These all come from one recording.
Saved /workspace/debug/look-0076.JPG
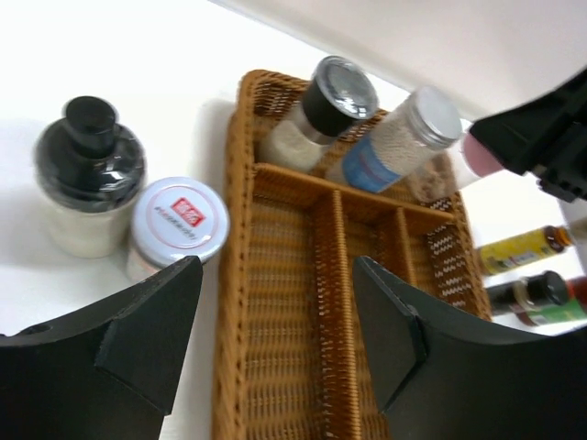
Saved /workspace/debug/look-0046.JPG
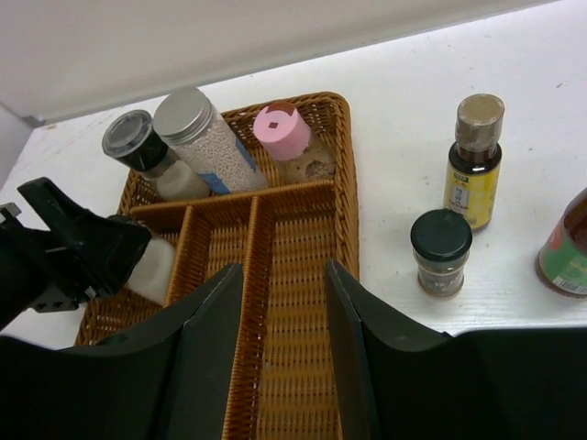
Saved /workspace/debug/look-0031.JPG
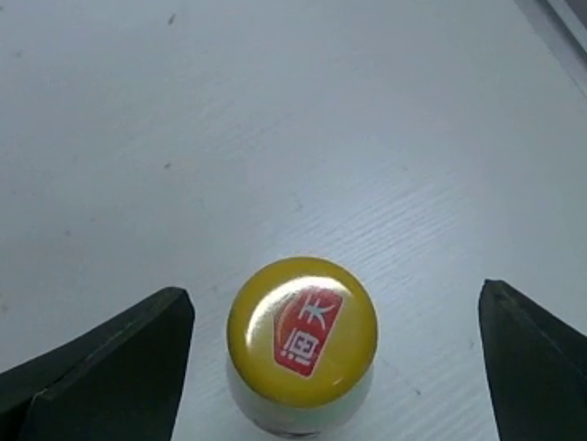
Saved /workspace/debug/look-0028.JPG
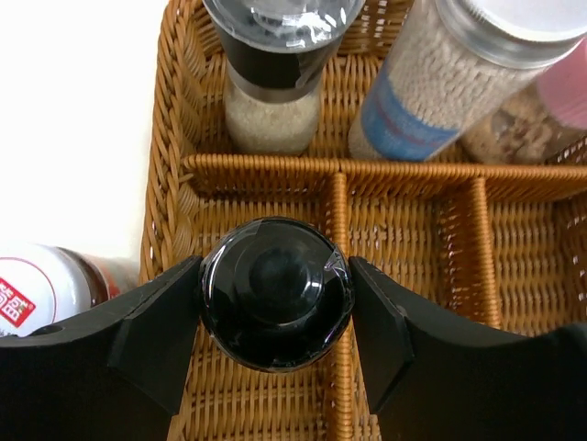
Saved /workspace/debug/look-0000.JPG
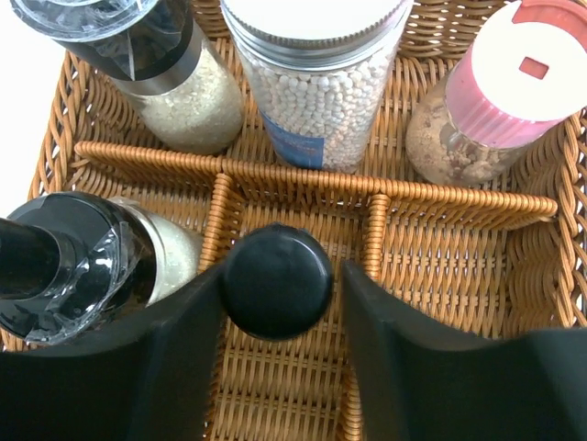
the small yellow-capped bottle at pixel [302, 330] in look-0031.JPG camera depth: 14.0 centimeters
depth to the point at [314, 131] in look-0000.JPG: 14.7 centimeters
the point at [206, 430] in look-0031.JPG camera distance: 31.5 centimeters
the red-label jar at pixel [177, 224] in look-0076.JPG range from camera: 23.0 centimeters
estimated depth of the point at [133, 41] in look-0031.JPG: 37.4 centimeters
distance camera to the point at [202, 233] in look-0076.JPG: 23.5 centimeters
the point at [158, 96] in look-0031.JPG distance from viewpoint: 36.5 centimeters
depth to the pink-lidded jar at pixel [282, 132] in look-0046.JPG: 33.1 centimeters
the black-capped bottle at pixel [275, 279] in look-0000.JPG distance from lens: 12.6 centimeters
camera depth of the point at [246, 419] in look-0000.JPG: 21.7 centimeters
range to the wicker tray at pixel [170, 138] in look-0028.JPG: 19.9 centimeters
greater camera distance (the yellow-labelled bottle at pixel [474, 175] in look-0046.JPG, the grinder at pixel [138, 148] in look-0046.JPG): the grinder
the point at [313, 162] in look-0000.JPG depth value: 18.2 centimeters
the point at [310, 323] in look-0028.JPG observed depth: 11.9 centimeters
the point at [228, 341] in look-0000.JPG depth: 22.5 centimeters
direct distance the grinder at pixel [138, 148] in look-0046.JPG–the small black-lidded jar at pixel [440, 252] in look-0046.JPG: 29.9 centimeters
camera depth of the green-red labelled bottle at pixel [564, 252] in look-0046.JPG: 25.3 centimeters
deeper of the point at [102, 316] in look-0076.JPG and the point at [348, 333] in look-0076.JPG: the point at [348, 333] in look-0076.JPG
